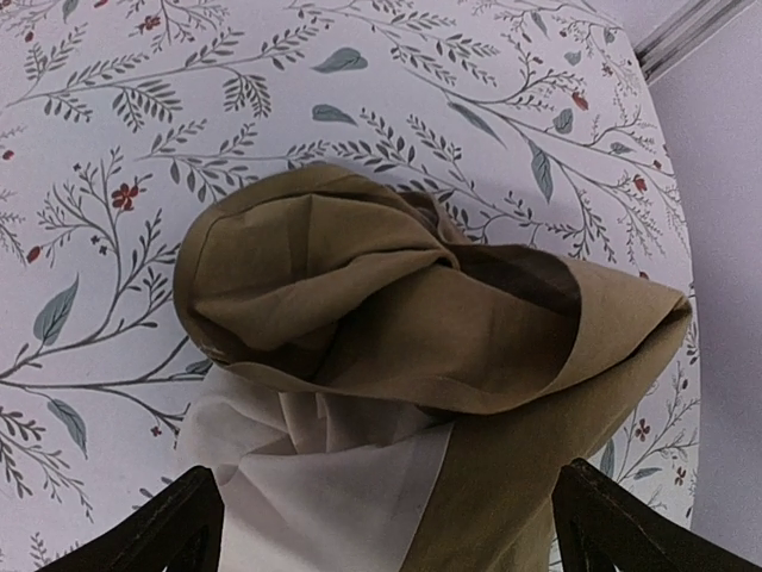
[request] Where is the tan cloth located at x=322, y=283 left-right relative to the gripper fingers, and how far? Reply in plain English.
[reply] Maybe 2.1 cm to the left.
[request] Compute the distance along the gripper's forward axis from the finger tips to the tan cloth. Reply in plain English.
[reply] Approximately 5.6 cm.
